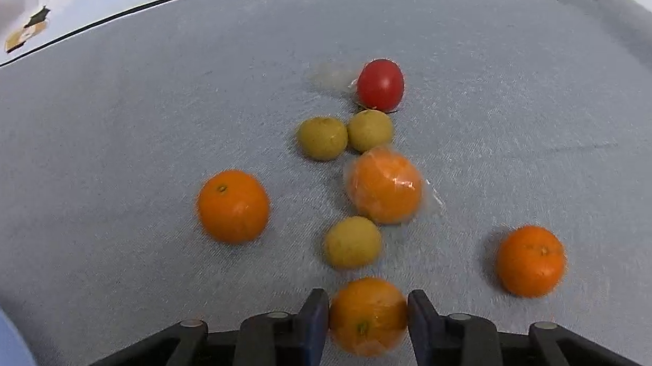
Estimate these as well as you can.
Q1. Camera-relative depth: does the red tomato at column 380, row 85 move closer or farther to get to the orange at column 367, row 329?
A1. closer

Q2. Does the red tomato at column 380, row 85 measure more than 6cm in width?
A2. no

Q3. The red tomato at column 380, row 85 remains still. In the picture, must the orange at column 367, row 329 travel down or up to get to it?
A3. up

